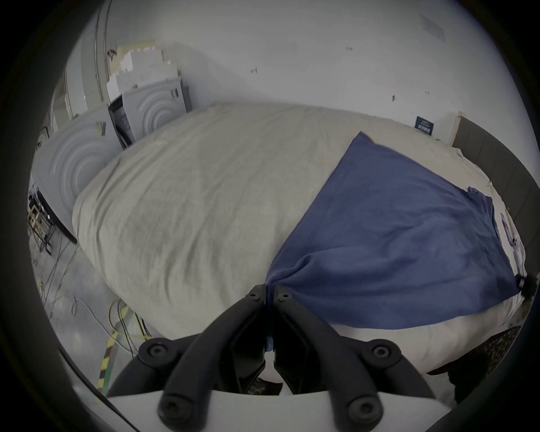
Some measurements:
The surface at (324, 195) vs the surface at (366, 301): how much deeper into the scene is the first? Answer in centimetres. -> Around 10.2 centimeters
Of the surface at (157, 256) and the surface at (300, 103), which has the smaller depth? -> The surface at (157, 256)
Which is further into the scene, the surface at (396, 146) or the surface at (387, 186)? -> The surface at (396, 146)
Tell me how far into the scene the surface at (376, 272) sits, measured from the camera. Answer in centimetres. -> Around 13.9 centimeters
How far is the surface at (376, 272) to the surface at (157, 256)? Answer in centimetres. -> Around 26.0 centimeters
